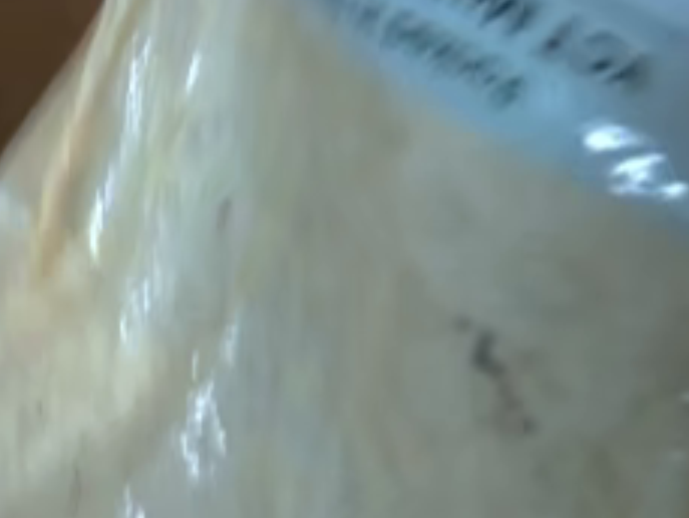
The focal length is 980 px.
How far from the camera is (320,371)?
0.131 meters

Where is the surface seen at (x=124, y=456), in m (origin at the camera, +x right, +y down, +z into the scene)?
(-0.036, 0.032, 0.156)

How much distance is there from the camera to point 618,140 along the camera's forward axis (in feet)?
0.346

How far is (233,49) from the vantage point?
14.6cm

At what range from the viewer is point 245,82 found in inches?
5.67

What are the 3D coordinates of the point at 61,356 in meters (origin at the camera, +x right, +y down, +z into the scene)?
(-0.050, 0.017, 0.171)

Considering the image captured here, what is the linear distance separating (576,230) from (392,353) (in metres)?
0.029

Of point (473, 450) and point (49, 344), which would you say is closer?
point (473, 450)

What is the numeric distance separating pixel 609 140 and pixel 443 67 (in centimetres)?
2.4

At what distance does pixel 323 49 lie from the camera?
0.439 feet

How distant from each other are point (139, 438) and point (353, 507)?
1.77 inches

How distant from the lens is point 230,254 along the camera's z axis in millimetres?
145

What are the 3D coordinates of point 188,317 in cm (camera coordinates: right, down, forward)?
(-2.4, 0.9, 15.0)

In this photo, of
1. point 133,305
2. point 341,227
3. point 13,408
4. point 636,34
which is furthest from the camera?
point 13,408

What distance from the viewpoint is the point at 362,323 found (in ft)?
0.416

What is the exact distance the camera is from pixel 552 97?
0.110m

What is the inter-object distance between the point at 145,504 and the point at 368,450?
4.6cm

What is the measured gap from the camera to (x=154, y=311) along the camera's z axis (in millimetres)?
155

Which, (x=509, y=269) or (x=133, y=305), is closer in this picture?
(x=509, y=269)

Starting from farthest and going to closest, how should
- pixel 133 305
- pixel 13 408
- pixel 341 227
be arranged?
pixel 13 408 > pixel 133 305 > pixel 341 227

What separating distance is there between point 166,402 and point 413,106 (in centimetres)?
6.2

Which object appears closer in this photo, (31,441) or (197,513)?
(197,513)
